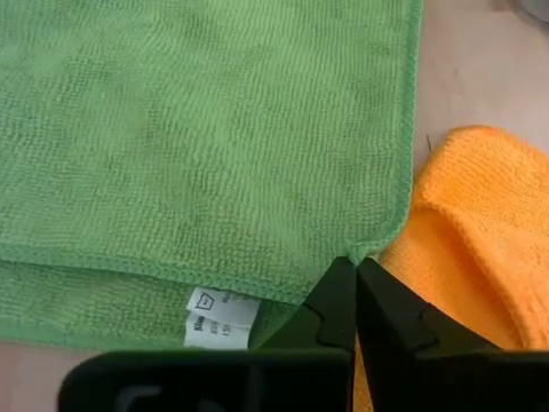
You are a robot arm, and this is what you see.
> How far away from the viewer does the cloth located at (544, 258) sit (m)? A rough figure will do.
0.12 metres
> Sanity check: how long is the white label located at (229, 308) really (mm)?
20 millimetres
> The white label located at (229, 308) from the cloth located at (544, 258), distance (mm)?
103 millimetres
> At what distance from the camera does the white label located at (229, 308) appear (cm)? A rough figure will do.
11 centimetres
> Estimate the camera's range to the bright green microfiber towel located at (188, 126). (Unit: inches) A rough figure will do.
5 inches
